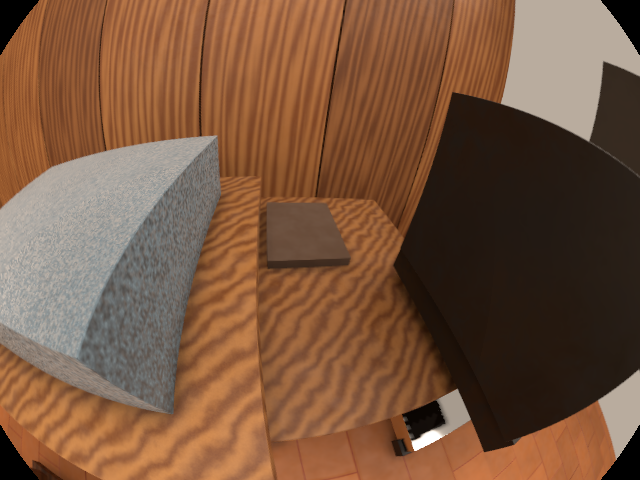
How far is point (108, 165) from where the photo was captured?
12.47 inches

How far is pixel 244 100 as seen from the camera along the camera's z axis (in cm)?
68.1

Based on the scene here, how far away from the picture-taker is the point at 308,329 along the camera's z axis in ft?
1.43

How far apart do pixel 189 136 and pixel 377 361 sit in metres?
0.96

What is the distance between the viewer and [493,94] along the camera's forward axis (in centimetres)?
77.0

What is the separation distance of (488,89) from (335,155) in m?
0.96

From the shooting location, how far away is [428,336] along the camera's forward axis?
44.3 centimetres

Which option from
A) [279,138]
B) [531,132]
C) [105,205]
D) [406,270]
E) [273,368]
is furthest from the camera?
[279,138]

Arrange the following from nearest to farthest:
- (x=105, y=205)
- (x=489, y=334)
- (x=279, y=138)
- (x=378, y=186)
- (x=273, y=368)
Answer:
(x=105, y=205), (x=489, y=334), (x=273, y=368), (x=279, y=138), (x=378, y=186)

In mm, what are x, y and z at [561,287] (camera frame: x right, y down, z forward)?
(284, 56, 145)

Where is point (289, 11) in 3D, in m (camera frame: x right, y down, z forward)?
(-0.109, -0.813, 0.486)

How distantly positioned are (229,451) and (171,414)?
0.09 metres

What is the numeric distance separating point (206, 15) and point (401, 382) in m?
1.23

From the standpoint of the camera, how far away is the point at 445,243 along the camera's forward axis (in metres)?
0.36

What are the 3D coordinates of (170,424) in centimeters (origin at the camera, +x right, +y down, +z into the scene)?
(-18.5, 22.8, 16.2)

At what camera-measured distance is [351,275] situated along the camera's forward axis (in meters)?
0.58

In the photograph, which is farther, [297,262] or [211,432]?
[297,262]

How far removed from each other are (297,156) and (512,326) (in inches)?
34.77

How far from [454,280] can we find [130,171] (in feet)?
2.03

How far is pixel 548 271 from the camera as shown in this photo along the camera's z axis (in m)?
0.17

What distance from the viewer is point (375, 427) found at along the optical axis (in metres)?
0.60

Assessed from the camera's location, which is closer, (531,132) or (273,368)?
(531,132)

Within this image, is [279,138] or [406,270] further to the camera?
[279,138]
